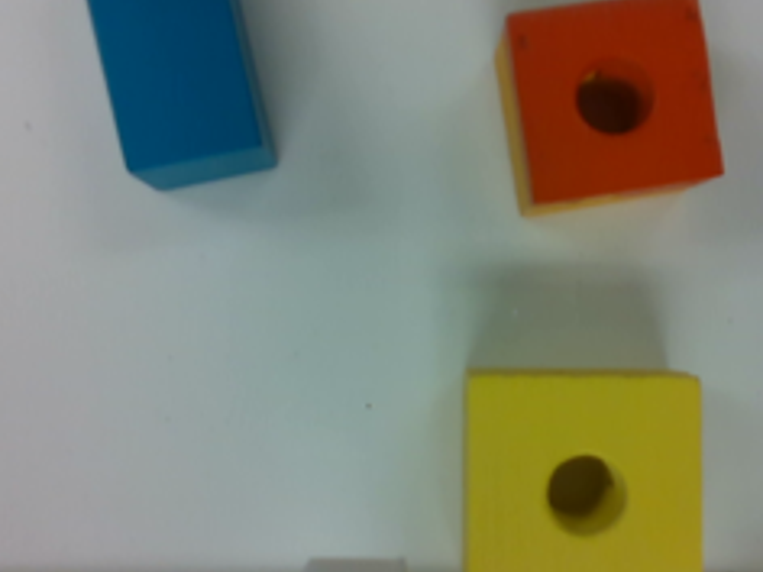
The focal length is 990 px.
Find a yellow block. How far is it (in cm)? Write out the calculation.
Pixel: (583, 460)
Edges: (467, 492), (699, 492)
Size in pixels = 699 − 467 = 232 px
Real size ≈ 4.9 cm
Distance from the camera = focal length × real size / size in pixels = 990 × 4.9 / 232 = 20.9 cm
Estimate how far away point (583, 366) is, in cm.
23.9
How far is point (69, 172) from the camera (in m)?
0.23
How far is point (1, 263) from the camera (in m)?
0.23
